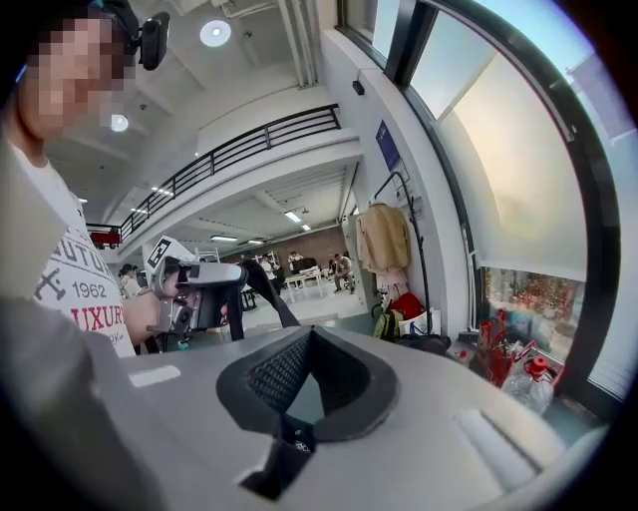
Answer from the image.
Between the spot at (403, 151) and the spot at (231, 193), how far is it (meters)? 2.64m.
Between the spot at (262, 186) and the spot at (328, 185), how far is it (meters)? 1.86m.
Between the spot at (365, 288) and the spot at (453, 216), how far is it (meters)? 1.97m.
